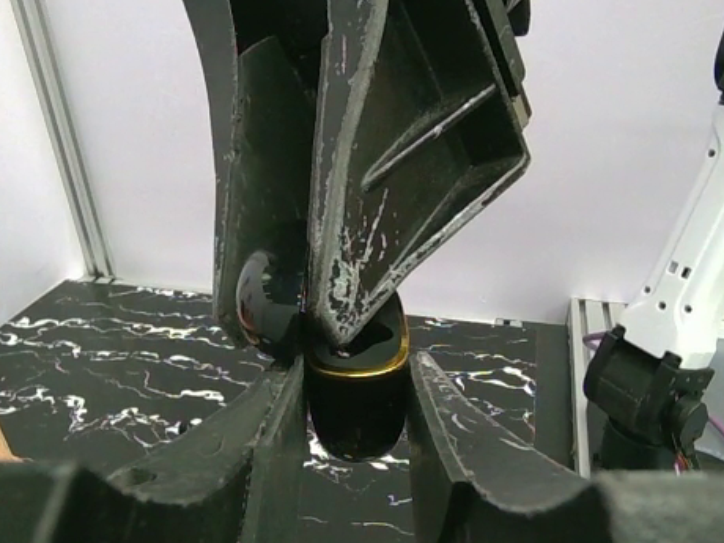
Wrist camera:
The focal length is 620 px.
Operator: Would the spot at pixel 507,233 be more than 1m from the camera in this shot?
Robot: Nope.
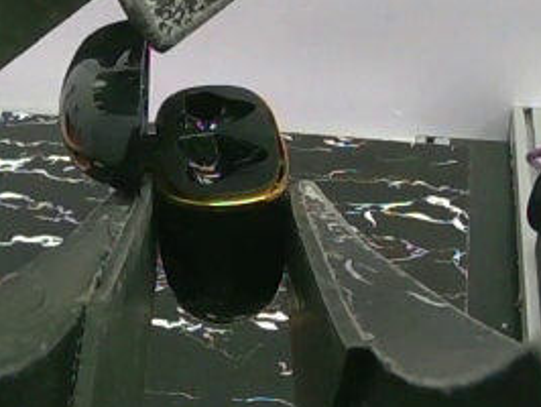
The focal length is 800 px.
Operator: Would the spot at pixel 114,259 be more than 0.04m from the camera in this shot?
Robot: Yep.
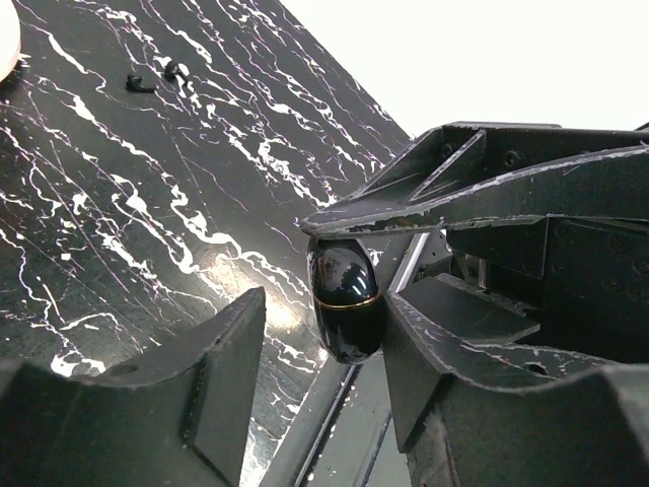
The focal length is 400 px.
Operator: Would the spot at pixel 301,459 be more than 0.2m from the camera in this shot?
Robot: Yep.
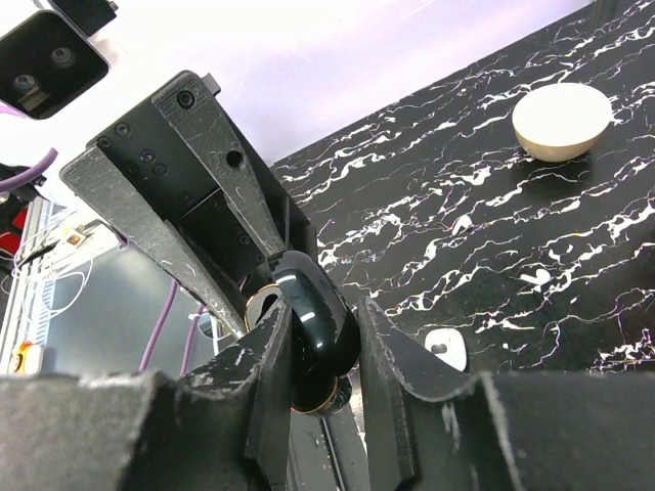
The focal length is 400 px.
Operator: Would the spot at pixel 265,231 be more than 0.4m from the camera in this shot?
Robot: Nope.
